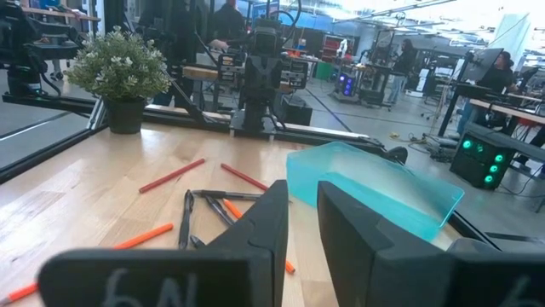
1. If a perception system reported the black pen at pixel <215, 204>'s side relative to the gripper in the camera view with left and right swapped by a bug, which side would it report, left or right?
right
2. If the gripper moved left, as seen from its wrist camera, would that carry it toward the black pen at pixel <215, 204>?
yes
